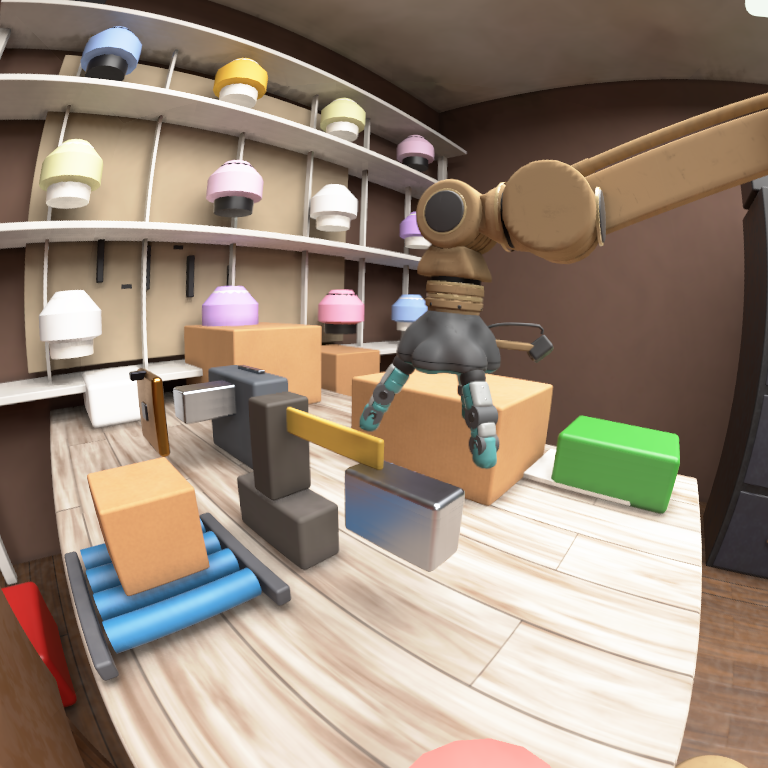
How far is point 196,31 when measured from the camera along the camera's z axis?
1.064 m

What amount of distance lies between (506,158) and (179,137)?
2381 millimetres

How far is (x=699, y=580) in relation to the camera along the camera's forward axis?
44.2 cm

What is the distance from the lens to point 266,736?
259 millimetres

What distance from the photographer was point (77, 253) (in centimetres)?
119.0

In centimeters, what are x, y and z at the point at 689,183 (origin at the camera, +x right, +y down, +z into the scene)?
(26.8, -17.6, 23.1)

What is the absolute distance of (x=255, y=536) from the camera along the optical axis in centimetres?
63.1

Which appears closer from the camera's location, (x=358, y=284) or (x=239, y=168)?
(x=239, y=168)

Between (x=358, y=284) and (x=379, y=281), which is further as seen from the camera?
(x=379, y=281)

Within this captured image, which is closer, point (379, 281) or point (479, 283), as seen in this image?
point (479, 283)

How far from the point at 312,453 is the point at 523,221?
88.0 cm

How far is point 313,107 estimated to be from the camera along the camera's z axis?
1848 mm

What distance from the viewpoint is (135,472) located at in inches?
17.58

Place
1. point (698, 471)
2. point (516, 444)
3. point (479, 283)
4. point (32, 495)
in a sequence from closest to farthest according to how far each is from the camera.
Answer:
point (479, 283)
point (516, 444)
point (32, 495)
point (698, 471)

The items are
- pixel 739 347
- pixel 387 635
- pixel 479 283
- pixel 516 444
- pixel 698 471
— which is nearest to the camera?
pixel 479 283

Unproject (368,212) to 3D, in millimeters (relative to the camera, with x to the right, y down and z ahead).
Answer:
(-109, -1201, 2521)

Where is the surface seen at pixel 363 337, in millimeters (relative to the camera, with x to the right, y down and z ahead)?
(-144, -326, 2687)

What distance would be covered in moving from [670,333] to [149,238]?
2.990m

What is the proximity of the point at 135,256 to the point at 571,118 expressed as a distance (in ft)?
9.825

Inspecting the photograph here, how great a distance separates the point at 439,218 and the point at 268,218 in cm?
182.4

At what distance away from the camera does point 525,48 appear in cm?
176.6

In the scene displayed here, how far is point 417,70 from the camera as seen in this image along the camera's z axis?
7.305ft

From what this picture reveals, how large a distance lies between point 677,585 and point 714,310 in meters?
2.273
